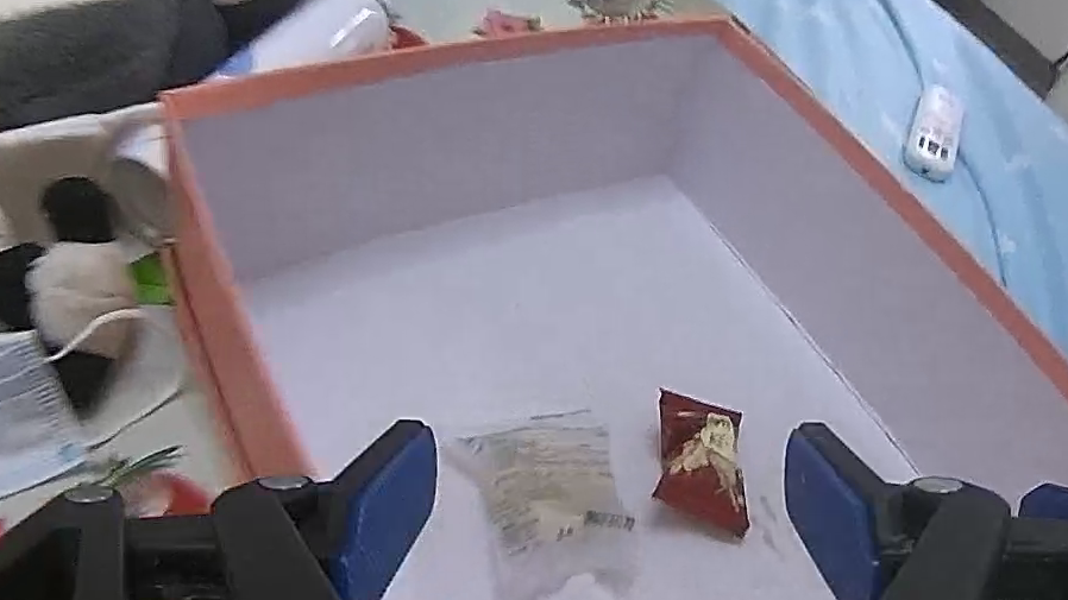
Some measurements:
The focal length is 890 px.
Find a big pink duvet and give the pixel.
can't see any big pink duvet

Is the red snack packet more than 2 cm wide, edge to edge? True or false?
true

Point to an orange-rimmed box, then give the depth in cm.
(854, 166), 43.7 cm

